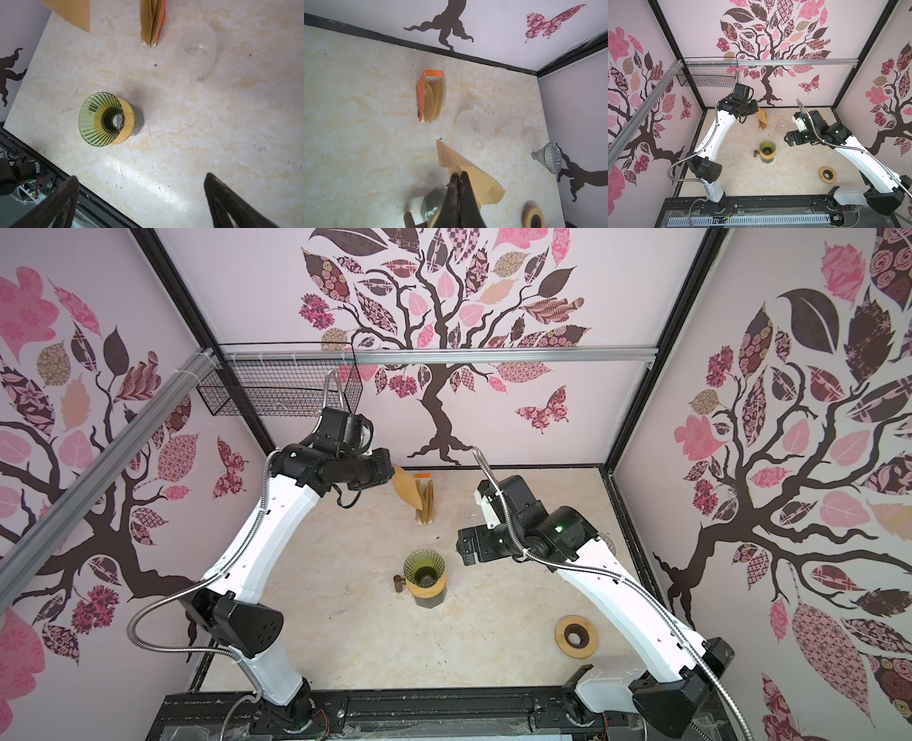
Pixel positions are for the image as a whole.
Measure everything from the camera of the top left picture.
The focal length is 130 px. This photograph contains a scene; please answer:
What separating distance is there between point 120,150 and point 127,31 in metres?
0.373

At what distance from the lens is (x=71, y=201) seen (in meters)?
0.085

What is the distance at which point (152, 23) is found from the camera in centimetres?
34.4

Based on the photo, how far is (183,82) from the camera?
0.374 metres

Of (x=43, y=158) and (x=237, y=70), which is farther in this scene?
(x=43, y=158)

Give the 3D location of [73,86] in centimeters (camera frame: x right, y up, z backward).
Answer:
(-28.9, 9.5, -44.2)

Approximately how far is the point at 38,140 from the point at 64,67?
0.275 metres

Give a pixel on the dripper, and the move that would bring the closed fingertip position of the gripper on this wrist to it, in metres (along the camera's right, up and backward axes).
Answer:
(100,118), offset (-0.107, 0.037, -0.187)

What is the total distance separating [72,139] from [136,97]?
260 mm

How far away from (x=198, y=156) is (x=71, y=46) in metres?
0.569

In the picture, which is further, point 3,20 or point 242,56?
point 3,20

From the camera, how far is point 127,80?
1.333 feet

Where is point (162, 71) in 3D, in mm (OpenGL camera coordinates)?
(30, 123, -389)

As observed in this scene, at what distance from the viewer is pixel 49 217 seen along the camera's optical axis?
0.064 meters

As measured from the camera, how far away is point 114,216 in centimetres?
37.2

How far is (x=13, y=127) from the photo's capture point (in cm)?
47.3

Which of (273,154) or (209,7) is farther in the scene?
(209,7)

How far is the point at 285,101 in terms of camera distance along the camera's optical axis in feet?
1.077
